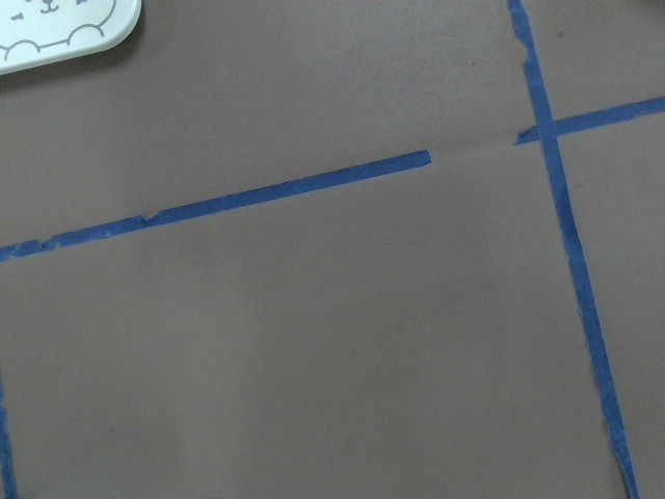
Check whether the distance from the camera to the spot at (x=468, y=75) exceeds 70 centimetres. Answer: nope
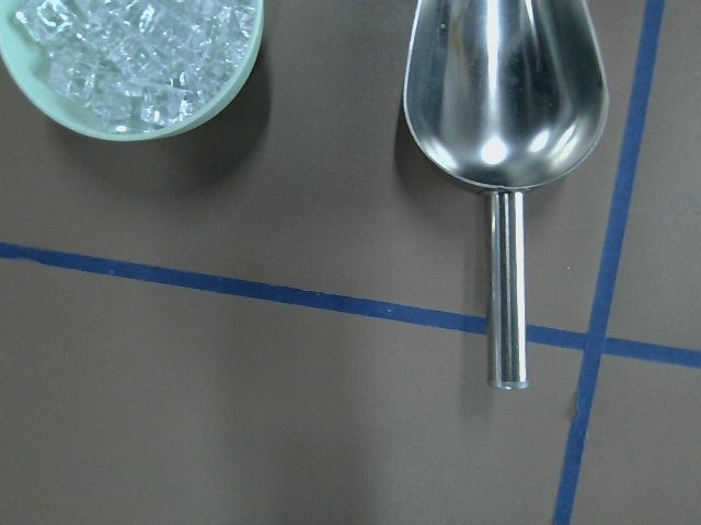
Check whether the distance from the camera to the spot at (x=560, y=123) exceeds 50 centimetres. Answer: nope
